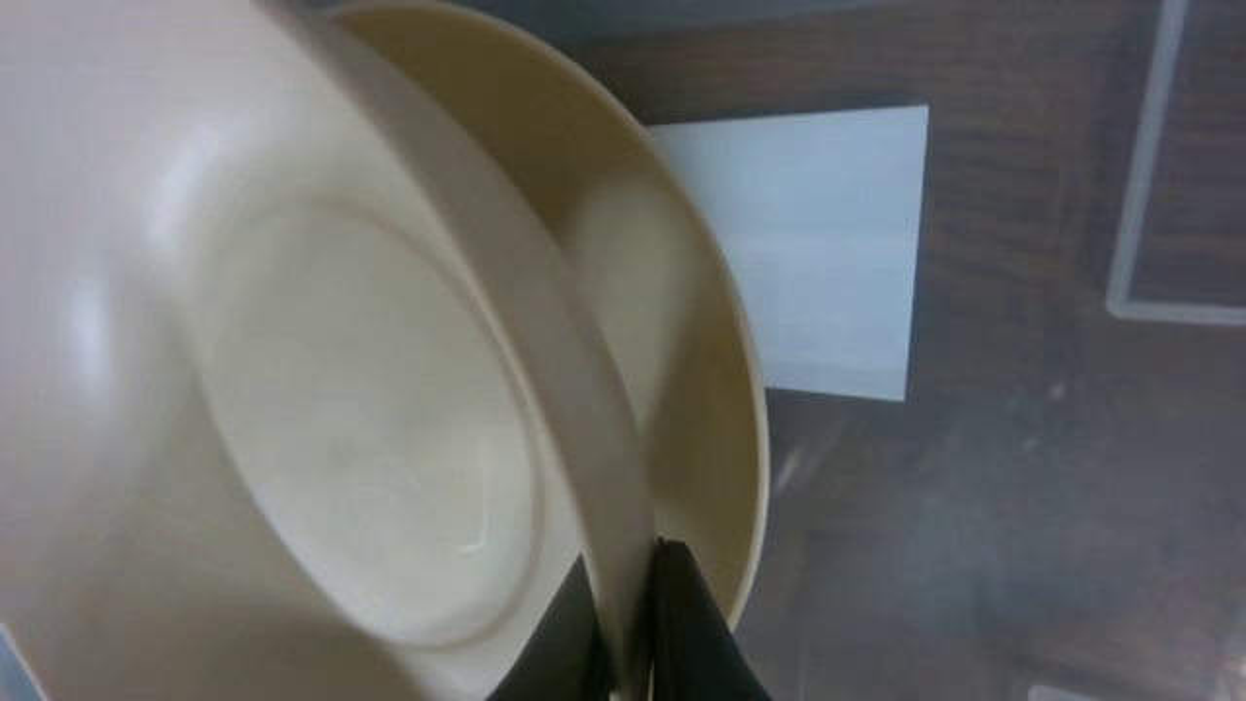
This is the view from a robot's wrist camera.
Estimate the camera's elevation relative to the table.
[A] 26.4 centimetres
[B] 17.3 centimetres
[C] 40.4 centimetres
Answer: B
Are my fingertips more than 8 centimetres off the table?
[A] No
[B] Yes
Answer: B
